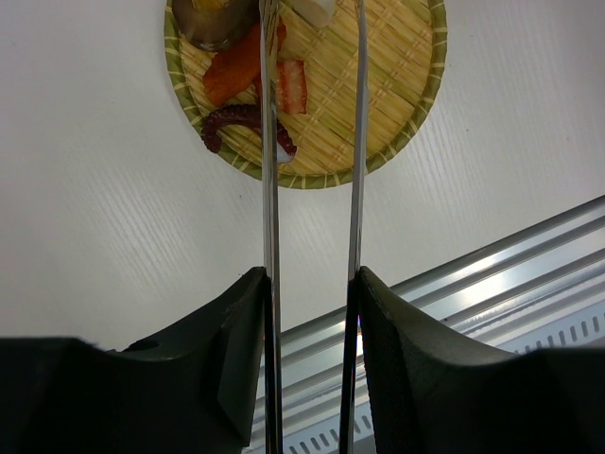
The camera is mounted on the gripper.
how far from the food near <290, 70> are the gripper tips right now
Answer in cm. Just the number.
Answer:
14.8
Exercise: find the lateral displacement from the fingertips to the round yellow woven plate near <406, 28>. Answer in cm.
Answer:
6.2 right
